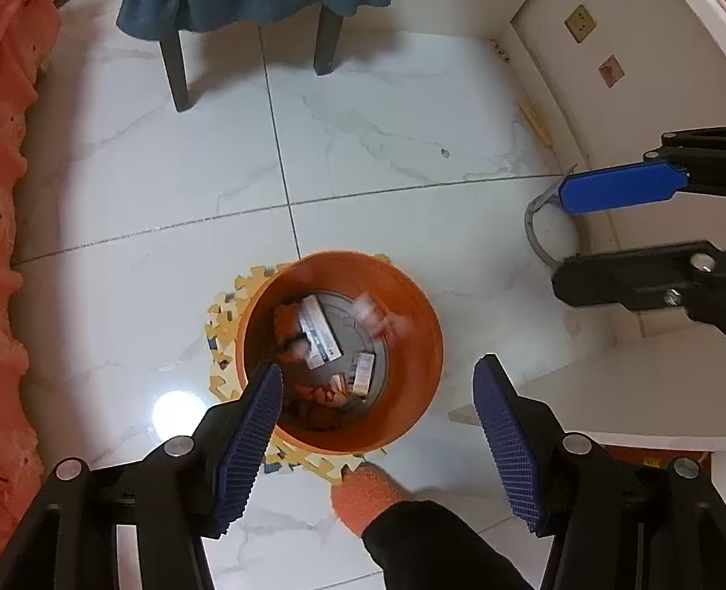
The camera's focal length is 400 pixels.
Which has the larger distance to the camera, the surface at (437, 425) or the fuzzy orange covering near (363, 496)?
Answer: The surface at (437, 425) is more distant.
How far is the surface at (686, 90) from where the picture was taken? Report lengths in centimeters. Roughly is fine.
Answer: Close to 54 centimeters.
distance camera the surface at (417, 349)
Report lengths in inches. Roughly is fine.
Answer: The depth is 19 inches.
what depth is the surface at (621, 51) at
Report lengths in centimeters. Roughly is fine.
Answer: 66 centimeters.
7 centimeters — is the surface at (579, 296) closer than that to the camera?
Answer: no
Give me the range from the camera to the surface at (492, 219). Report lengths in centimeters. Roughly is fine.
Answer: Roughly 87 centimeters.
